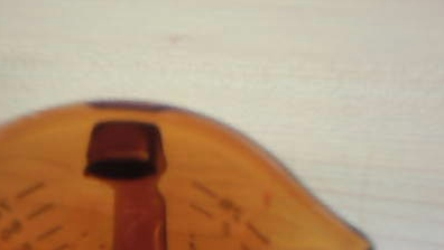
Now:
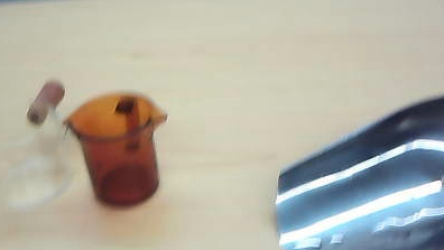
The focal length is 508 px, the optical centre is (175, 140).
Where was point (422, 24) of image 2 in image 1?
out of view
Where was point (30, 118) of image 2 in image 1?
out of view
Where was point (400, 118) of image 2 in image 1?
out of view
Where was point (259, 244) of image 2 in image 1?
out of view
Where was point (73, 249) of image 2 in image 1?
out of view
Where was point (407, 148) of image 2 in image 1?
out of view
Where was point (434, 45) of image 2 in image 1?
out of view
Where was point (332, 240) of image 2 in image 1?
out of view
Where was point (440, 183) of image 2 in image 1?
out of view
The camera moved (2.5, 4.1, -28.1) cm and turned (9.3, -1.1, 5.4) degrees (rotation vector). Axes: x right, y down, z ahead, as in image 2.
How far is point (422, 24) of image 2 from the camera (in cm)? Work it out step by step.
Match in image 1: out of view, so can't triangulate
Estimated depth ≈ 53.2 cm
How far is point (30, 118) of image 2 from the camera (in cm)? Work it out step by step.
Match in image 1: out of view, so can't triangulate
Estimated depth ≈ 39.9 cm
